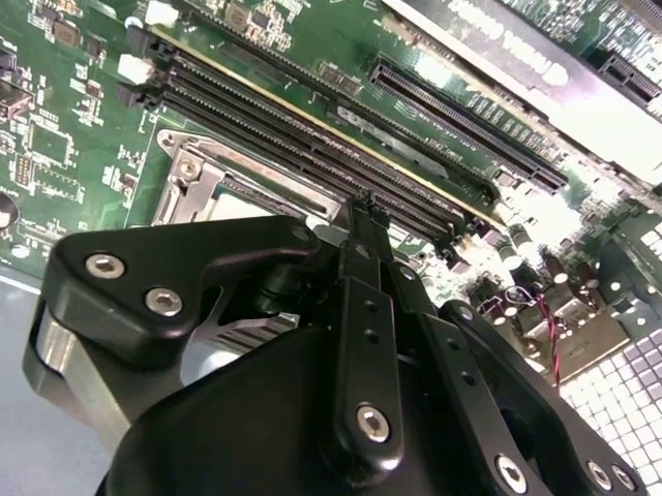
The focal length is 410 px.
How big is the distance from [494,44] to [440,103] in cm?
6.7

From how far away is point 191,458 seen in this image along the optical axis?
5.4cm

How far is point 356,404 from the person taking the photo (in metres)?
0.065

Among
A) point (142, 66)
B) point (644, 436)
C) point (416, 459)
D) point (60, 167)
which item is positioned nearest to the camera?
point (416, 459)

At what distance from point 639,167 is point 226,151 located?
140mm

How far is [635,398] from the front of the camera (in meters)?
0.168

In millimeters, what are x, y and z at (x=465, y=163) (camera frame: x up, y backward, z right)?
(34, -170, 57)

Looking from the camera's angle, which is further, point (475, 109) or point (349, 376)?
point (475, 109)

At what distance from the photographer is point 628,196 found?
174mm

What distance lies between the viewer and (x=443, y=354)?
87 millimetres

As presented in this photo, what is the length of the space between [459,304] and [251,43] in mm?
112

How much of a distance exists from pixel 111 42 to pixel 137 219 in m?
0.079

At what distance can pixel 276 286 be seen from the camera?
4.20 inches

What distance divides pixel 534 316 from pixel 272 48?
17.6 centimetres

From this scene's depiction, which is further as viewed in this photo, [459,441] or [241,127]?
[241,127]

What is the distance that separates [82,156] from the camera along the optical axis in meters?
0.178

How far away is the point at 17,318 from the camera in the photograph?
0.681 feet

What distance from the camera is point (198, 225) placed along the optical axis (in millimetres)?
94

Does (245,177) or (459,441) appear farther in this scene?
(245,177)

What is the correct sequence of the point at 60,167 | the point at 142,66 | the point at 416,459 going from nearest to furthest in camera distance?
the point at 416,459, the point at 142,66, the point at 60,167

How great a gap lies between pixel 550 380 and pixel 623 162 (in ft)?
0.486

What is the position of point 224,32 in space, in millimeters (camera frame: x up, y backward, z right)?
(73, -138, -36)

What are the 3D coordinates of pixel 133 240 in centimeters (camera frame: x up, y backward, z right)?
(0.1, -8.0, -3.9)
